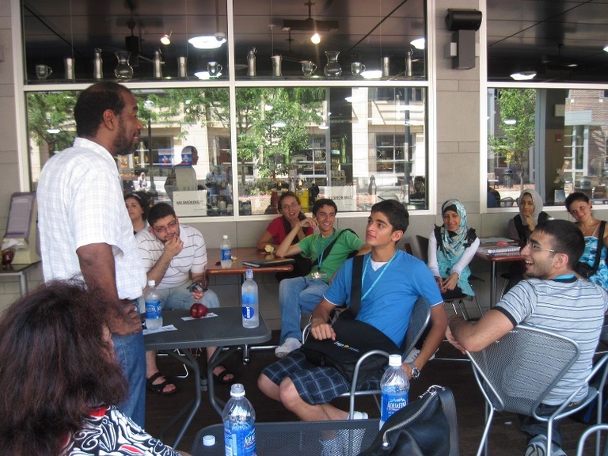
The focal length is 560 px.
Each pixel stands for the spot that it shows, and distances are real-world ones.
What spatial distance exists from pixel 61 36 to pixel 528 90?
4.83 m

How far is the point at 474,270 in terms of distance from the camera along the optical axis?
5789 millimetres

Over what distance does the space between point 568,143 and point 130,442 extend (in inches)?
242

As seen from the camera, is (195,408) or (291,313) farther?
(291,313)

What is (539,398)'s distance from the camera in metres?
2.28

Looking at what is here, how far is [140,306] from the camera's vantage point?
2727 mm

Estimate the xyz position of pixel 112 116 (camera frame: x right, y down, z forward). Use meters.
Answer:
(-0.75, -0.43, 2.21)

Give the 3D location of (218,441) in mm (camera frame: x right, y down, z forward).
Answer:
(-269, 668, 1767)

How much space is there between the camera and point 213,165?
5656mm

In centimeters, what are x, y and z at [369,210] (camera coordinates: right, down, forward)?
(67, -18, 577)

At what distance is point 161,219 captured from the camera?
386 centimetres

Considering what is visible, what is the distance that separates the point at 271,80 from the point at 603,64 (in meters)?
3.87

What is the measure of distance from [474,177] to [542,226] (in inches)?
132

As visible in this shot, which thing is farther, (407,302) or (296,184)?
(296,184)

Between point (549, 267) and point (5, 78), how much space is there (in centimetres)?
499

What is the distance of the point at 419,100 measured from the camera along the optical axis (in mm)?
5734

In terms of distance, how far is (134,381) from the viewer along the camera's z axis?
7.22 ft

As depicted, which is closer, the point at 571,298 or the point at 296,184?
the point at 571,298

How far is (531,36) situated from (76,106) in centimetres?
617

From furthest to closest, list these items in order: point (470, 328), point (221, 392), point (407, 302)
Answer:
point (221, 392) → point (407, 302) → point (470, 328)

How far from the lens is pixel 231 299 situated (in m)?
5.57

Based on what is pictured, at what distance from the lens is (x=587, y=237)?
418cm

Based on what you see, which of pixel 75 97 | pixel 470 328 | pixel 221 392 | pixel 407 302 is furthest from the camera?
pixel 75 97
